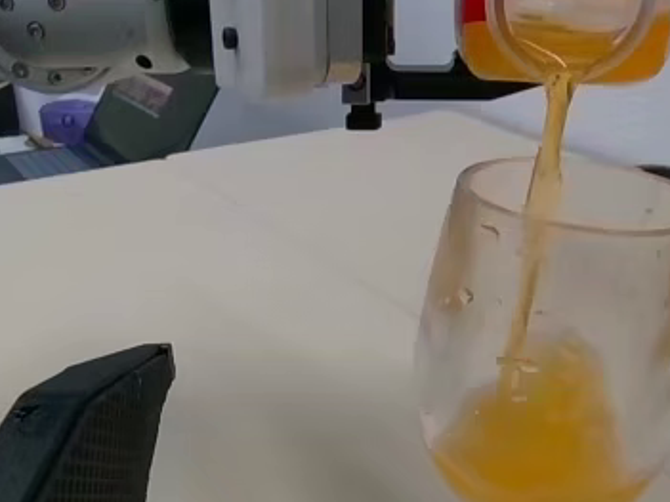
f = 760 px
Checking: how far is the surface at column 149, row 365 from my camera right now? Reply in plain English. Somewhere near 9.3cm.
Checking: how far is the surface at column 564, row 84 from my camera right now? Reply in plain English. Somewhere near 18.2cm.
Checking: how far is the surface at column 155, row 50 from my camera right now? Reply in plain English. Somewhere near 24.4cm.
